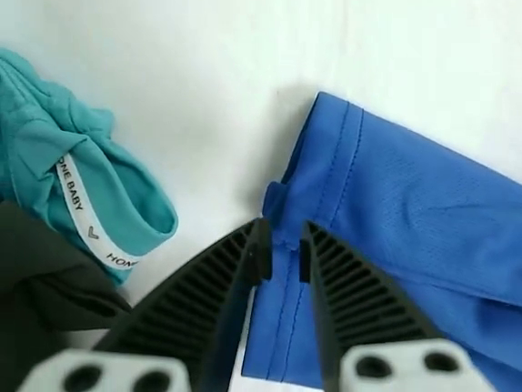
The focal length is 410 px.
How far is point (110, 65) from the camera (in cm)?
16.7
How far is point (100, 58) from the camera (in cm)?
16.7
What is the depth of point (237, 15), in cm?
16.0
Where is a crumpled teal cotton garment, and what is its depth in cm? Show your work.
Position in the image: (85, 179)
Endpoints: (34, 214), (108, 111)
Size in the image = √((108 - 34)² + (214 - 111)²) = 127 px
Actual size ≈ 4.9 cm
Depth = focal length · actual size / size in the image = 410 · 4.9 / 127 = 15.8 cm
